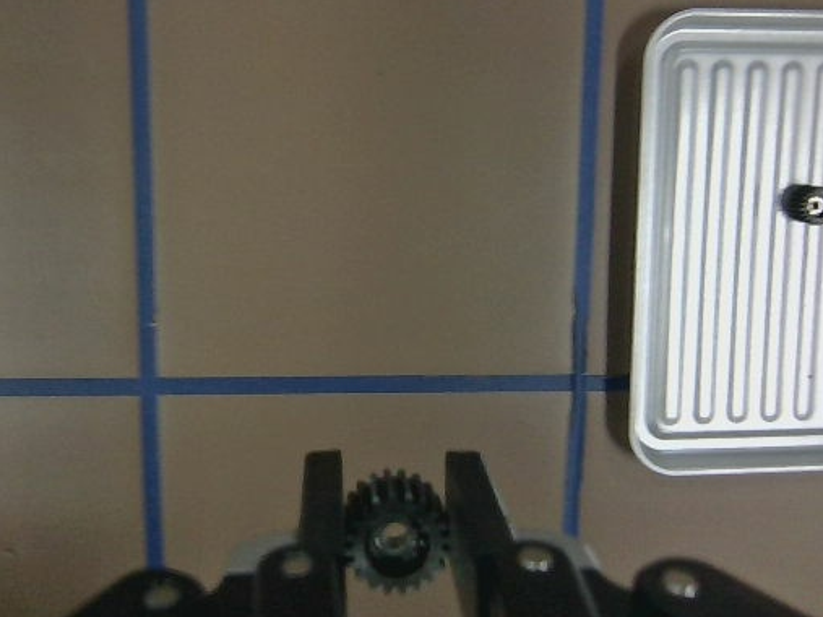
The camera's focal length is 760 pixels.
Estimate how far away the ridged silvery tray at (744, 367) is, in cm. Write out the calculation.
Physical size ≈ 26.2 cm
Edges: (741, 10), (741, 471)
Size in pixels = 471 - 10 = 461 px
Distance = focal length * physical size / size in pixels = 760 * 26.2 / 461 = 43.2 cm
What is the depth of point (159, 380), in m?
0.417
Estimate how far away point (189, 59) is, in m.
0.394
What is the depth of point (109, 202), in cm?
40.2
